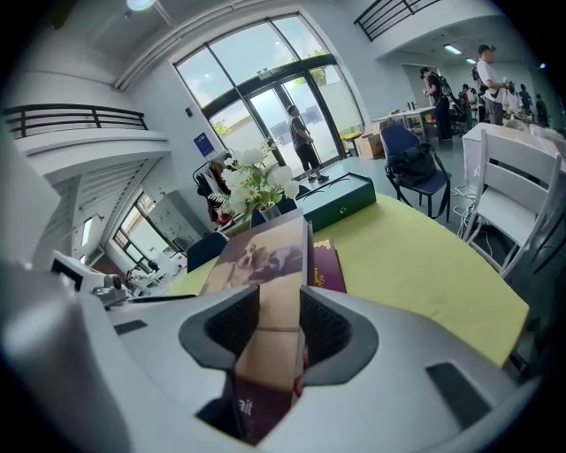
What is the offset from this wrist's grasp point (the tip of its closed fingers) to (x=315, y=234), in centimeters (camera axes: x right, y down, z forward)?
(10.9, -1.8, 29.3)

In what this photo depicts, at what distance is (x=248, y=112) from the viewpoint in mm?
2465

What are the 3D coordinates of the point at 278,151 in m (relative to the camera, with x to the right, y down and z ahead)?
(-0.087, -1.663, 2.915)

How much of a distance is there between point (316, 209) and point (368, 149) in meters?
2.918

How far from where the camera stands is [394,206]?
308mm

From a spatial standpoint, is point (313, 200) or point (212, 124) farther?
point (212, 124)

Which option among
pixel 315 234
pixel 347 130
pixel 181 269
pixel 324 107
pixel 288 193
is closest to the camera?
pixel 288 193

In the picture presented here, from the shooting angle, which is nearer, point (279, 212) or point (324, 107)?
point (279, 212)

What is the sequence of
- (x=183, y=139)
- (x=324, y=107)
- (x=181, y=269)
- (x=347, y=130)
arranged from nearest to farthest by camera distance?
(x=183, y=139), (x=324, y=107), (x=347, y=130), (x=181, y=269)

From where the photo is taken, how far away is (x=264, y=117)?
2.563m

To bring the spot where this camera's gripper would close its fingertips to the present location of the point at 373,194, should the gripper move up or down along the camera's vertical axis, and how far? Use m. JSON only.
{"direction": "up", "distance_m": 0.138}

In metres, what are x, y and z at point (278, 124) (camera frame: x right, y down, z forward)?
(-0.085, -2.267, 2.672)

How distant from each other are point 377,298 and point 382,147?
322.6cm

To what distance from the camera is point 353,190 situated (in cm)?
35.0

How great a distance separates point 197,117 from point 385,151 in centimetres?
332.9

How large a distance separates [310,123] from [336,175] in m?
1.469

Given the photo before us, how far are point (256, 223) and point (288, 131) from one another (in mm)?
3038

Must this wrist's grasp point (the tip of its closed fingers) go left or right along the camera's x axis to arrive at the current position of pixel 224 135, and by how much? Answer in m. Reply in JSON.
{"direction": "left", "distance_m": 1.320}

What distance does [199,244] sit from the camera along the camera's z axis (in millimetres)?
659

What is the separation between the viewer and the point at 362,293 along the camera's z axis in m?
0.201

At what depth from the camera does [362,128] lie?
279.1cm

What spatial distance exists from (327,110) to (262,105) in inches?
60.66

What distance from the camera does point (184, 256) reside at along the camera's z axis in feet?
9.714

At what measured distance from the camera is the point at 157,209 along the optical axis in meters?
2.413

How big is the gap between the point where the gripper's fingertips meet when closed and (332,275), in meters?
0.151

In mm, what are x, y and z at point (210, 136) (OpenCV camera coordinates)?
(-1496, -1814, 2338)
